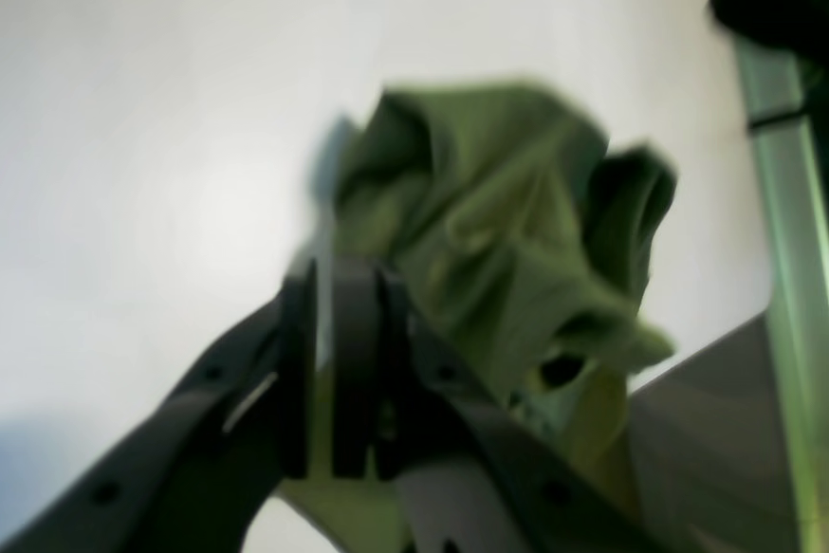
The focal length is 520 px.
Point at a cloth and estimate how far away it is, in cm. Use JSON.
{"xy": [506, 215], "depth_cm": 18.6}
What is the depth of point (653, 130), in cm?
39.3
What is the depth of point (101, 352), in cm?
16.4
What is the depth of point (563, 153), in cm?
20.0
